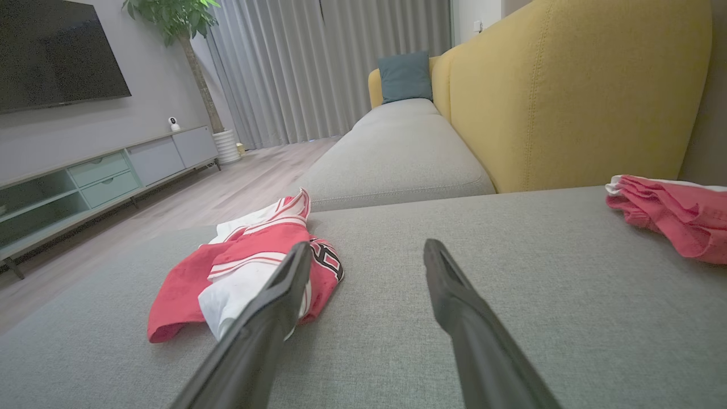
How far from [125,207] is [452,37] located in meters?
3.750

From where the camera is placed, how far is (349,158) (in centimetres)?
87.2

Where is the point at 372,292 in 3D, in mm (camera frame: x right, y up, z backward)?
(9, -66, -280)

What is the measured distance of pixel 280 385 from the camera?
21.5 centimetres

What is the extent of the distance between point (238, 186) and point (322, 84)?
6.701 ft

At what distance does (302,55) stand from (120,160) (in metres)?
2.432

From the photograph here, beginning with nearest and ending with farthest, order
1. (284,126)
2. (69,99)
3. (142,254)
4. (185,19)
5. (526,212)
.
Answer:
(526,212)
(142,254)
(69,99)
(185,19)
(284,126)

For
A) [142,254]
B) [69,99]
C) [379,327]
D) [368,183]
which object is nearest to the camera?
[379,327]

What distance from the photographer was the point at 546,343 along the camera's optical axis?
202 millimetres

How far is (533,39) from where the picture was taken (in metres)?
0.475

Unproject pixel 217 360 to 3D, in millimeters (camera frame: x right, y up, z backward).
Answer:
(-32, -30, -61)

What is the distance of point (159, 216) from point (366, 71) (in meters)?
2.836

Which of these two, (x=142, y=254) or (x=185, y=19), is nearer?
(x=142, y=254)

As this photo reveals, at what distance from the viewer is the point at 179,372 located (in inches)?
9.68

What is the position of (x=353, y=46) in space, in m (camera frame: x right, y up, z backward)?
(-0.124, 2.207, -3.379)

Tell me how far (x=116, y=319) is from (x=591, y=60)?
0.787 m

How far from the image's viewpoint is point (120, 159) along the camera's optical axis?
2072 millimetres

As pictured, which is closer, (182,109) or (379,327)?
(379,327)

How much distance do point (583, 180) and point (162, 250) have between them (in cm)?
79.9

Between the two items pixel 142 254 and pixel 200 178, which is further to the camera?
pixel 200 178

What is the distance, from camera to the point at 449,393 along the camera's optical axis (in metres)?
0.187

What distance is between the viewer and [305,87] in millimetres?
3666

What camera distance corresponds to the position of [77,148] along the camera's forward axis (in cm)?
207.8
